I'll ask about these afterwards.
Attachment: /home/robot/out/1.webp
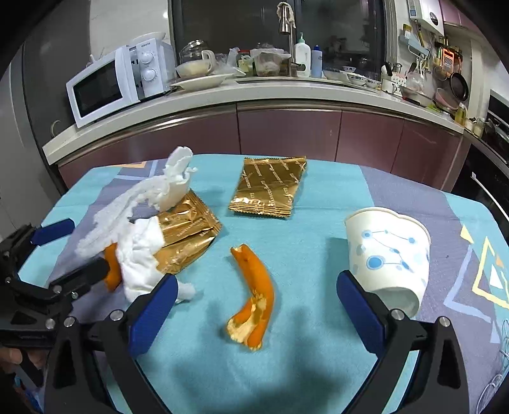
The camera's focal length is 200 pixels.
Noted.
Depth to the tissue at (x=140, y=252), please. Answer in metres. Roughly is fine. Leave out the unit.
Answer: 0.12
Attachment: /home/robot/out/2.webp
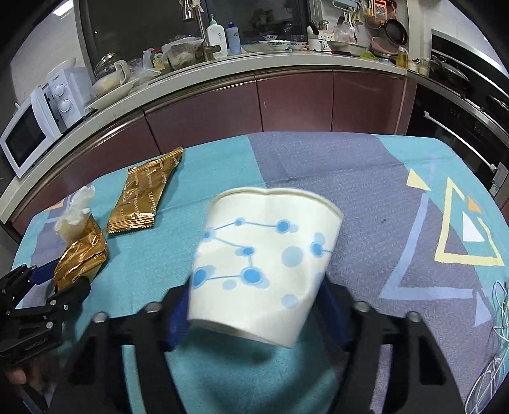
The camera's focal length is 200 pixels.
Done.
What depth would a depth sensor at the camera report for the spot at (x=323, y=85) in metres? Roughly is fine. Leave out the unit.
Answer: 0.57
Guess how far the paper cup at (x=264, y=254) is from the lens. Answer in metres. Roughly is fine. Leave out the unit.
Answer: 0.09
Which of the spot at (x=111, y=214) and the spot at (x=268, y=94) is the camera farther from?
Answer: spot at (x=268, y=94)
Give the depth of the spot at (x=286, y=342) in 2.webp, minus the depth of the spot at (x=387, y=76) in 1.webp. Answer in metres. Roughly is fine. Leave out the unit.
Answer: -0.74
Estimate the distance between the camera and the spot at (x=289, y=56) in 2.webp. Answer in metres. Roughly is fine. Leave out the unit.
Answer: 0.44
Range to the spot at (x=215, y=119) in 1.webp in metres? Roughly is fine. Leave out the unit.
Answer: 0.49
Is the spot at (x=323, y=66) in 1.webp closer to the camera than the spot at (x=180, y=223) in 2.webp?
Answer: no
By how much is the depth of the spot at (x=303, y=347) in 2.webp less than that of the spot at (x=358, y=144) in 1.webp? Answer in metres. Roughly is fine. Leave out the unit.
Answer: 0.52
